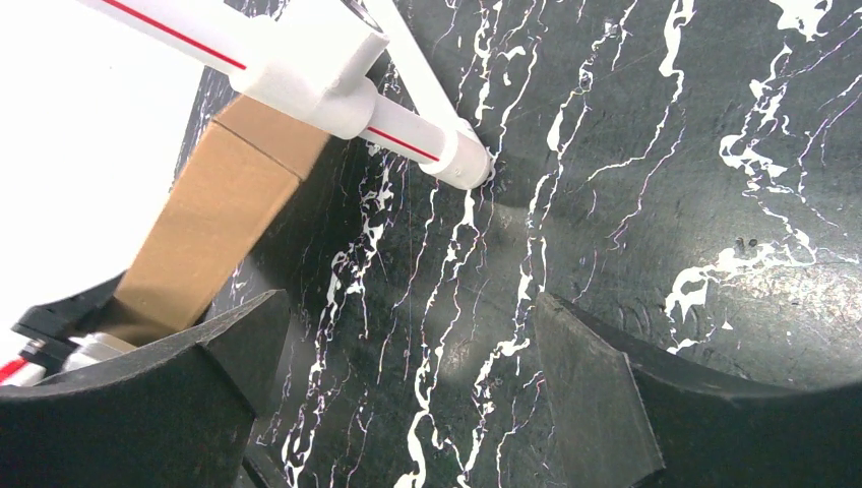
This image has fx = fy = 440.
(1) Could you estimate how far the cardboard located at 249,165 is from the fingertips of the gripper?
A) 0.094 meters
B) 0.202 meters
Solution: B) 0.202 meters
